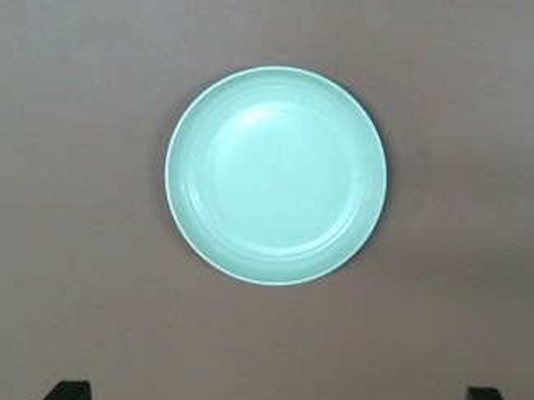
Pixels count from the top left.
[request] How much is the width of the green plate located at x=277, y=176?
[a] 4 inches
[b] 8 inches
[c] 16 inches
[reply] [b]
